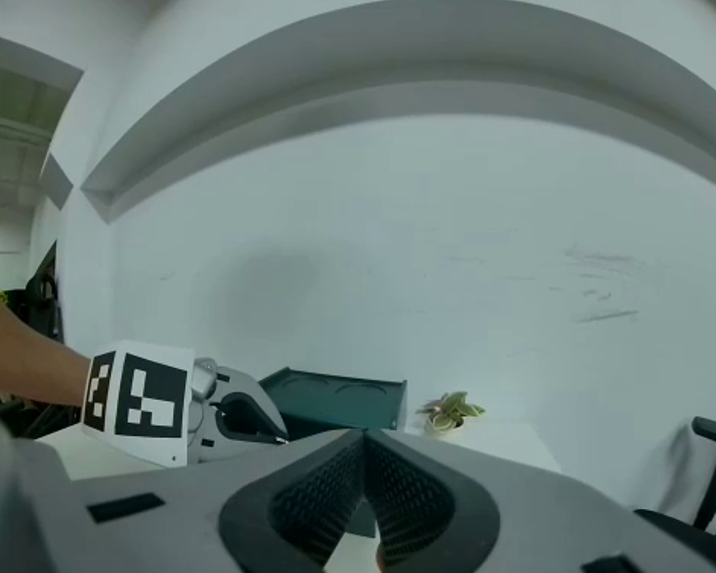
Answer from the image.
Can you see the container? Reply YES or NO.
YES.
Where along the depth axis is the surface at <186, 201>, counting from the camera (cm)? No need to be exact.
55
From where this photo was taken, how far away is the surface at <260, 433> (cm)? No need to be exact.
22
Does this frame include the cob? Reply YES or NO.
NO.
